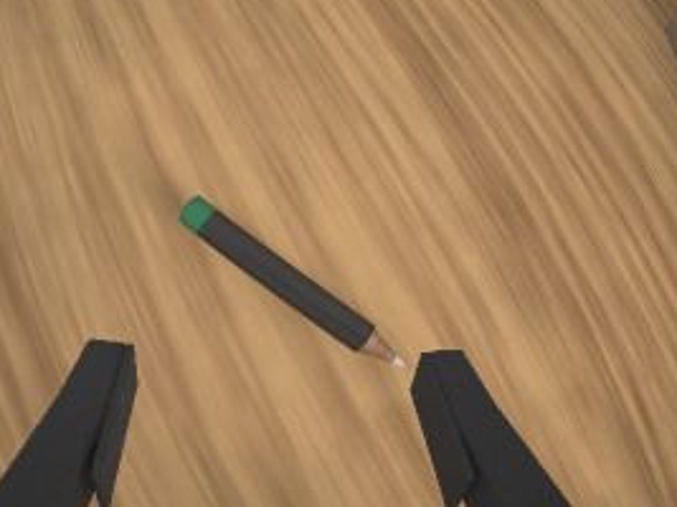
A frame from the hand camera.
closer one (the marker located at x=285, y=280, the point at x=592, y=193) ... marker located at x=285, y=280
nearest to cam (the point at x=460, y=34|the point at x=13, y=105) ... point at x=13, y=105
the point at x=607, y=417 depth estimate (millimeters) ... 242
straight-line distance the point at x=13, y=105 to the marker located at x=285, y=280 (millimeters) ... 143
